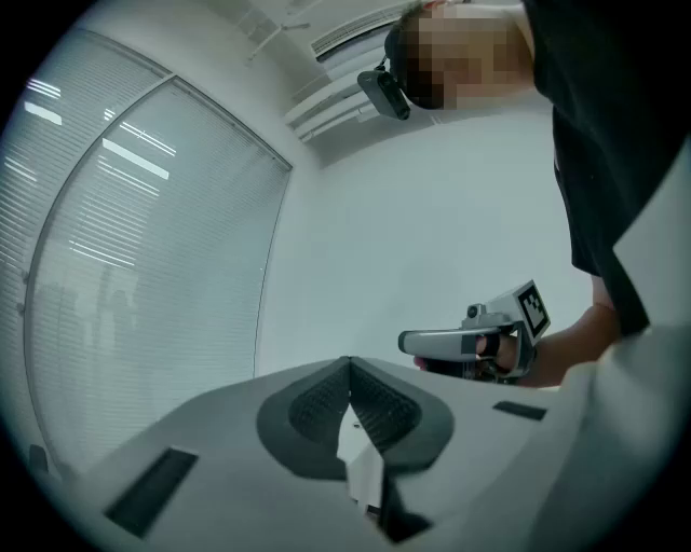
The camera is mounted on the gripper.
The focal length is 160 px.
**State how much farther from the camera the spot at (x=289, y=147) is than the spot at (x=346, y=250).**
7.4 inches.

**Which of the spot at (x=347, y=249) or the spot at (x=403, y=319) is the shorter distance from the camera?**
The spot at (x=403, y=319).

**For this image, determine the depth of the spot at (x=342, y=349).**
32.7 inches.

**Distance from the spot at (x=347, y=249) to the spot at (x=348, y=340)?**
21.9 inches.

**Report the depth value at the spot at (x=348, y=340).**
32.9 inches.

